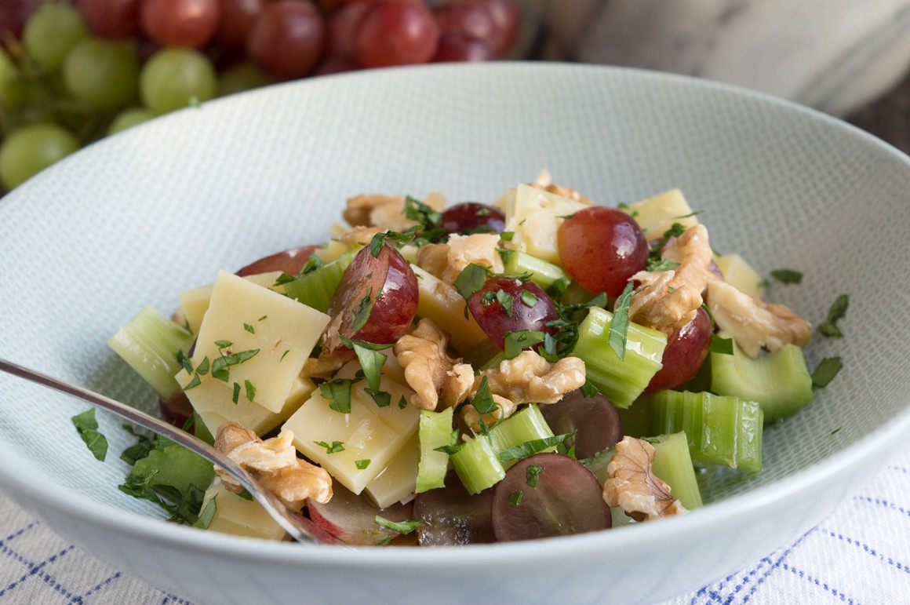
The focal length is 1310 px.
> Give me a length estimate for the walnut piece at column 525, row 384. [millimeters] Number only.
25
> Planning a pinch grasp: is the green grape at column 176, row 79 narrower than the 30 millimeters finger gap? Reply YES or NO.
YES
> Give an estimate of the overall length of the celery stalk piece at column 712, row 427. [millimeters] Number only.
25
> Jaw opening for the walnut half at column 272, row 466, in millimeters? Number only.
15
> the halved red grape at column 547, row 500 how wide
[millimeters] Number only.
20
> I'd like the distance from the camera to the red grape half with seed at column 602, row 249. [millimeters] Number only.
277
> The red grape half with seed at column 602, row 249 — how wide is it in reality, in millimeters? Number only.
19
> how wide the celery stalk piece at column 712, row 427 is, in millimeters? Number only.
15
